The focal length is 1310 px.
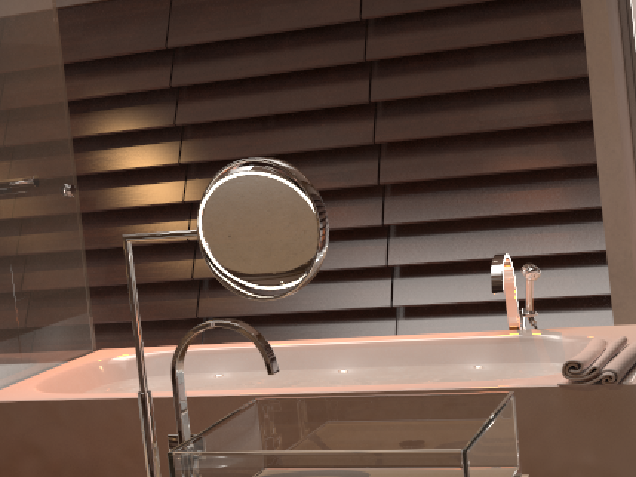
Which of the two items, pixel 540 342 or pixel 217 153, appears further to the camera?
pixel 217 153

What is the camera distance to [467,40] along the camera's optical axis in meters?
5.88

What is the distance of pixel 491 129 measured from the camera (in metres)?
5.88

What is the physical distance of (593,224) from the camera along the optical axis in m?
5.85

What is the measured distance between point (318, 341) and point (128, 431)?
0.91 meters

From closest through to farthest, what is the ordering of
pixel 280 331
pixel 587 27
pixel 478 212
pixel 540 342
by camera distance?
pixel 540 342 < pixel 587 27 < pixel 478 212 < pixel 280 331

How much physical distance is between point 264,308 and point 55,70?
1.96 metres

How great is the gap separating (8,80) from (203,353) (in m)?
1.18

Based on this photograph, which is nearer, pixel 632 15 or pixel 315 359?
pixel 315 359

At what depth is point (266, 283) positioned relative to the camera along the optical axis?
1719 mm

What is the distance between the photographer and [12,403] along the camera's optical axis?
400 centimetres

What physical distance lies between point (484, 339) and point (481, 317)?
170 centimetres

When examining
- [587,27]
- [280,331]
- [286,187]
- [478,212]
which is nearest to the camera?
[286,187]

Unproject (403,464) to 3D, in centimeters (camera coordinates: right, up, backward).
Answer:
(11, -28, -168)

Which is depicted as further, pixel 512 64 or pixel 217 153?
pixel 217 153

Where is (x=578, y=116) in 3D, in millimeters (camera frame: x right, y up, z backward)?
(1112, 527, -5765)

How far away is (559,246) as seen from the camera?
5.86 metres

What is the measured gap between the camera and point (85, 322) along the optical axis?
484 centimetres

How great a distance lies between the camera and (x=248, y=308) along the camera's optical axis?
635cm

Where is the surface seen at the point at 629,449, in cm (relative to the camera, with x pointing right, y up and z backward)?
(78, -53, -344)

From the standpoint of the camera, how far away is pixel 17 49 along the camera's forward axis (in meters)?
4.52

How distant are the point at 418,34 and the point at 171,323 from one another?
189 centimetres

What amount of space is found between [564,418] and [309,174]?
9.53 ft
